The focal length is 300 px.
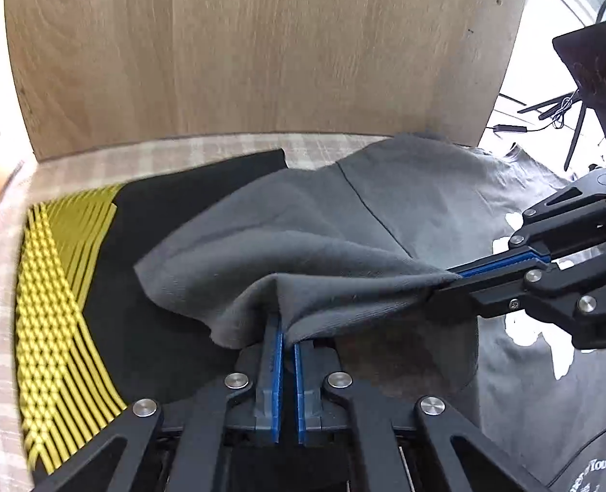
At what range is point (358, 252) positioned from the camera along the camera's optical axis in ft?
0.511

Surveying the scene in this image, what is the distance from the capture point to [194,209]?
206mm

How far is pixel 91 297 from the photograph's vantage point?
0.165 m

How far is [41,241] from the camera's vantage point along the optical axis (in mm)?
175

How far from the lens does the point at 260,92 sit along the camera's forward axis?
0.271 m

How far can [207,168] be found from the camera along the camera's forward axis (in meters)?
0.231

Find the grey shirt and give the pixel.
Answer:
(536, 399)

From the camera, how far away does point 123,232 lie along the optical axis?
0.191m

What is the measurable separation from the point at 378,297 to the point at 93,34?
0.330 meters

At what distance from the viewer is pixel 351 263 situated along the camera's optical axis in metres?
0.154

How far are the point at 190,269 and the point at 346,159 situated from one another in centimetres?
19.0

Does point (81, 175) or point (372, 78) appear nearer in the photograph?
point (81, 175)

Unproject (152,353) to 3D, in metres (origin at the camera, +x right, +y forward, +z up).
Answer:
(-0.091, 0.155, -0.066)

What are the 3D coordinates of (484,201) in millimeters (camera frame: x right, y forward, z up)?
(215, 300, 52)

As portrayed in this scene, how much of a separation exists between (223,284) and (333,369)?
0.089 metres

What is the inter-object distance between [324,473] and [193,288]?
5.50 inches

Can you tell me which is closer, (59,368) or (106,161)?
(59,368)

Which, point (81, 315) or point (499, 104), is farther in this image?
point (499, 104)
